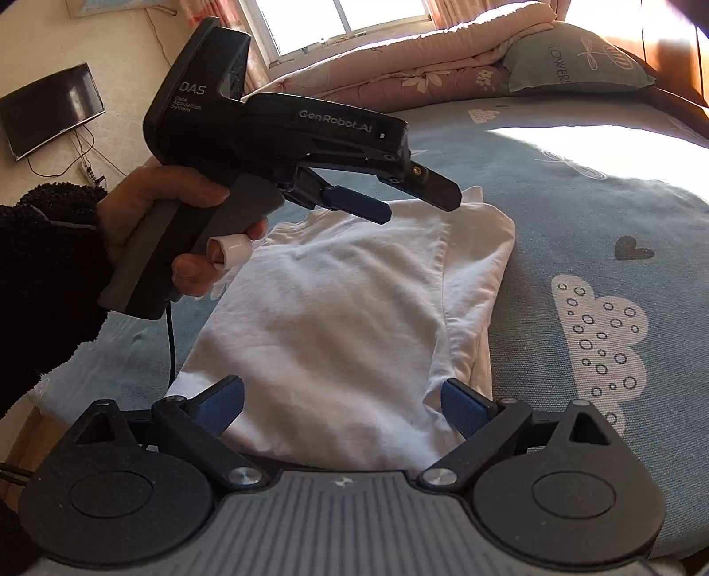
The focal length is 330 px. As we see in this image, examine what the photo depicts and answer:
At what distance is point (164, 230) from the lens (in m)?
0.149

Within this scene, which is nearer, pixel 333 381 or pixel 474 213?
pixel 333 381

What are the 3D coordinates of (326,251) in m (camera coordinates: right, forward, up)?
(-0.013, 0.291, 0.040)

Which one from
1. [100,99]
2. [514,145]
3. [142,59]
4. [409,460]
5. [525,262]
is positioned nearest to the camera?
[409,460]

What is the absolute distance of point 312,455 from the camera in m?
0.170

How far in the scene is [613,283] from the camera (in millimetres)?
180

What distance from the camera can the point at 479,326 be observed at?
17.7cm

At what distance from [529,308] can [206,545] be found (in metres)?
0.220

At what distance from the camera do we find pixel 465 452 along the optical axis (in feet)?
0.208

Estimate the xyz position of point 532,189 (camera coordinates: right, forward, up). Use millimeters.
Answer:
(208, 305, 118)

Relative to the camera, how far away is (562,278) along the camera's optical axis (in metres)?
0.204

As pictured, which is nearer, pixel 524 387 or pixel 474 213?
pixel 524 387

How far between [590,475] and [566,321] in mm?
165

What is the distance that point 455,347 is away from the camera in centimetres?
17.1

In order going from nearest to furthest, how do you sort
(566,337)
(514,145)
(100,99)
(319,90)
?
(566,337) < (514,145) < (319,90) < (100,99)

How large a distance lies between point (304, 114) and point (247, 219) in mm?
67

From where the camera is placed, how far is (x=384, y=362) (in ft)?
0.633

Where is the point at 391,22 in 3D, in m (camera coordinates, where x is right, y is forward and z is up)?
(0.339, 1.639, 1.854)

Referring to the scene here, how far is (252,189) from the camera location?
0.160 m

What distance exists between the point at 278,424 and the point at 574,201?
33.4 centimetres

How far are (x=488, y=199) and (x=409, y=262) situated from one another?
0.499 ft

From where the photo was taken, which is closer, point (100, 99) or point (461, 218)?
point (461, 218)

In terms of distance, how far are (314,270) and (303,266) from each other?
1.7 cm
